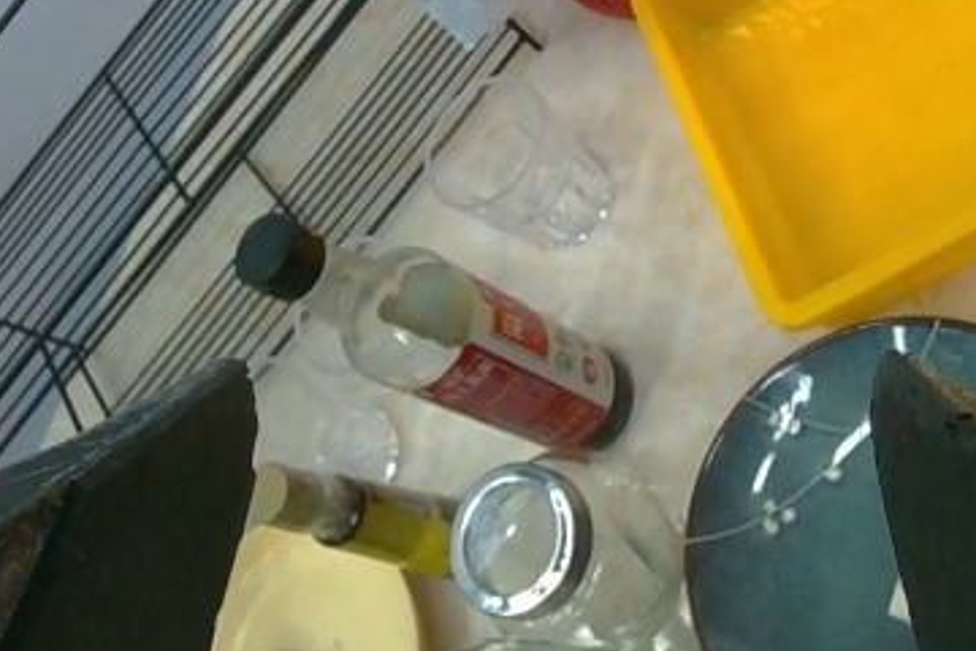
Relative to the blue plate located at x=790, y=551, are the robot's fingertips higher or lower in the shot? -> higher
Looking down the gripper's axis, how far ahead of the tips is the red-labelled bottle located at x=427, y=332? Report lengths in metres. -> 0.186
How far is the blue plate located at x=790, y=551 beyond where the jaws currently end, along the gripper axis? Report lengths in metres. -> 0.129
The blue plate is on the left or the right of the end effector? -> right
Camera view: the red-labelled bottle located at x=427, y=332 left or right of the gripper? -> left
